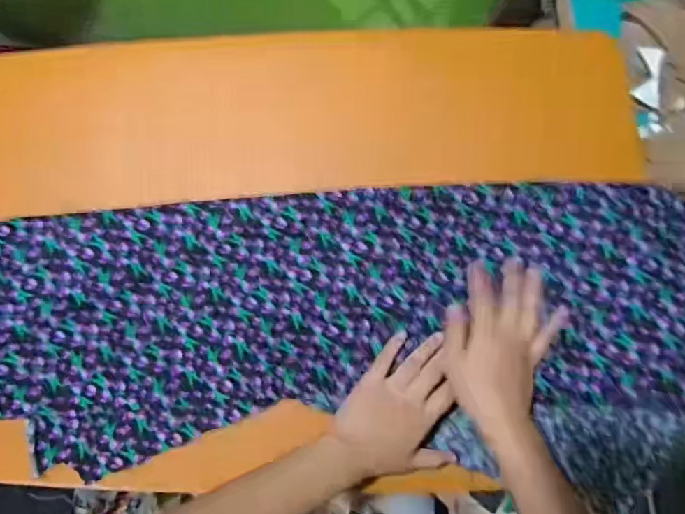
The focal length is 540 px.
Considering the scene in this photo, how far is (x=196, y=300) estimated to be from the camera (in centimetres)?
54.4

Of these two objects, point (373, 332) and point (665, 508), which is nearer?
point (373, 332)

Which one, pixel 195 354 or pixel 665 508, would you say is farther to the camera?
pixel 665 508

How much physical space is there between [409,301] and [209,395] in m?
0.221

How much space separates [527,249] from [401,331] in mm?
157

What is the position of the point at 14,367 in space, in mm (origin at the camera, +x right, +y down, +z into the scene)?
(-327, 110, 500)

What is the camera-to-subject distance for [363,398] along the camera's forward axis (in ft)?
1.630

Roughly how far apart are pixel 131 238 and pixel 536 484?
0.421 m

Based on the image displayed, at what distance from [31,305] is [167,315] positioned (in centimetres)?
13.5

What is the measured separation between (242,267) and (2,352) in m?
0.251

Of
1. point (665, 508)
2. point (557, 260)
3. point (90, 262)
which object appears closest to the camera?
point (90, 262)

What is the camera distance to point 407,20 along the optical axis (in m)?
1.191

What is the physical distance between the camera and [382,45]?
30.77 inches

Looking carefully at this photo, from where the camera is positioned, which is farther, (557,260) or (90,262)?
(557,260)

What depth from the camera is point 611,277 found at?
561 mm

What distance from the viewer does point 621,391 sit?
0.547m

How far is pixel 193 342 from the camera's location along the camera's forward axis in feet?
1.756

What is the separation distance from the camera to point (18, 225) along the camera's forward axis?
0.512m

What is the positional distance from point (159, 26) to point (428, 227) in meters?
0.786

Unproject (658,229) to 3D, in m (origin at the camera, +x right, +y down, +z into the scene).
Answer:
(0.307, -0.029, 0.574)

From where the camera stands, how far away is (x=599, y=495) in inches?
22.03

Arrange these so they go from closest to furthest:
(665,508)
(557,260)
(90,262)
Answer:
(90,262), (557,260), (665,508)

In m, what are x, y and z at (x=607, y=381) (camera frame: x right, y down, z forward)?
(0.246, 0.117, 0.550)
